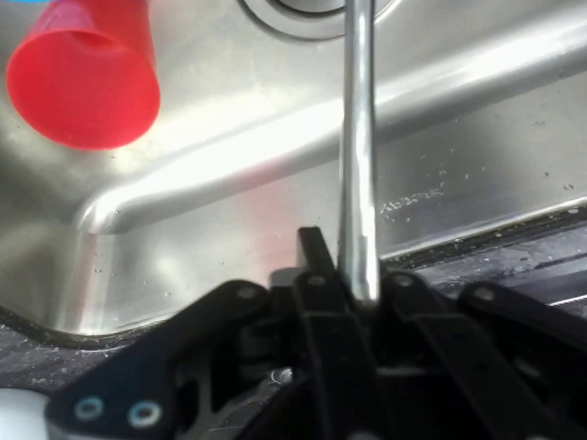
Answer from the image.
[INFO] the red cup seen at (81, 81) grip opening: 8.0 cm
[INFO] the red cup seen at (81, 81) observed depth: 26.1 cm
